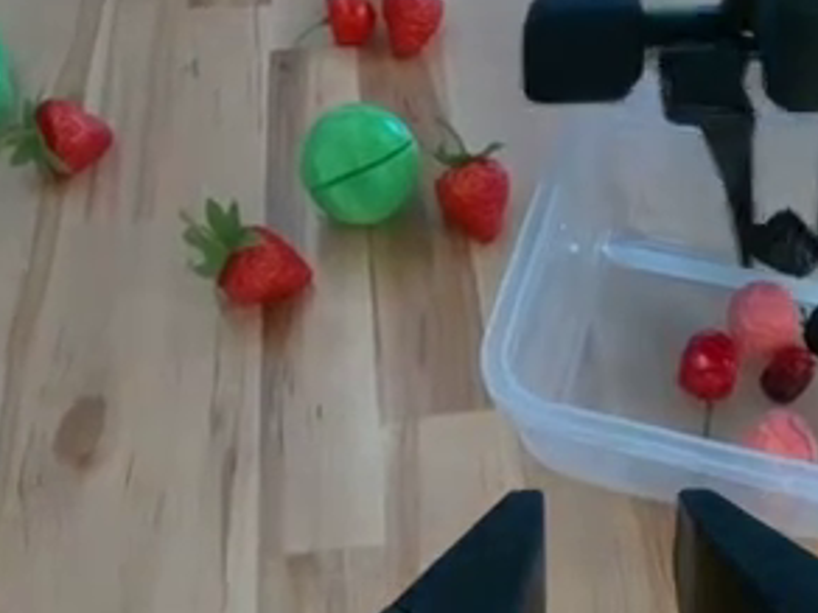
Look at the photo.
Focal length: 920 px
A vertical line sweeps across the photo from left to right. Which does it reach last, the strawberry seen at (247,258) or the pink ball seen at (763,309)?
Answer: the pink ball
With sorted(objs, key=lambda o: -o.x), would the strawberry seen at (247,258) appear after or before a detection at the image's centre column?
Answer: after
